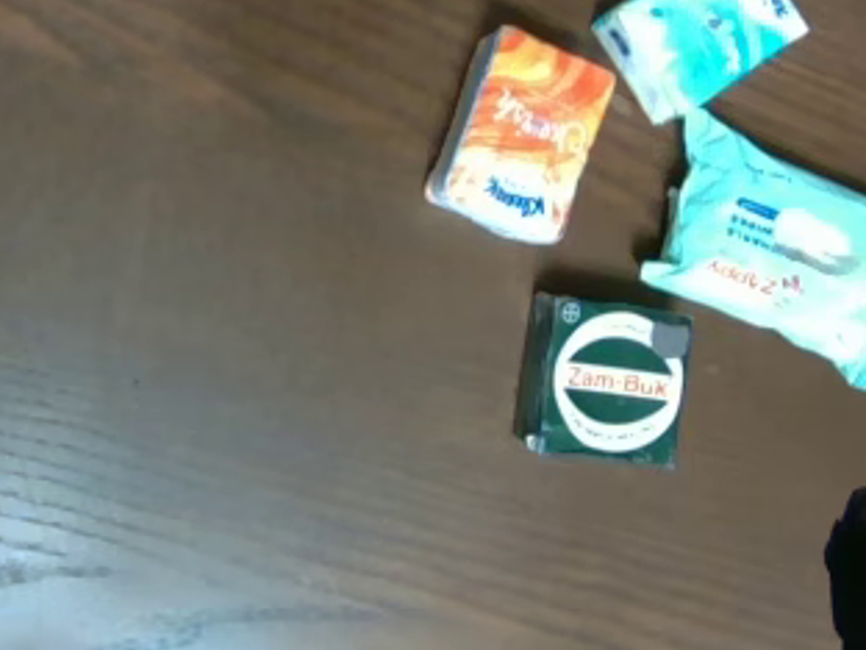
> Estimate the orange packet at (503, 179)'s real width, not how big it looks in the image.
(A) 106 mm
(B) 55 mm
(B)
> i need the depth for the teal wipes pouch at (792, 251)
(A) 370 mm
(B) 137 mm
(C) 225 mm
(A)
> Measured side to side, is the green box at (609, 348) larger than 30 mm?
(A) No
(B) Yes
(B)
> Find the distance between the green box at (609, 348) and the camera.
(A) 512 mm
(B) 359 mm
(B)
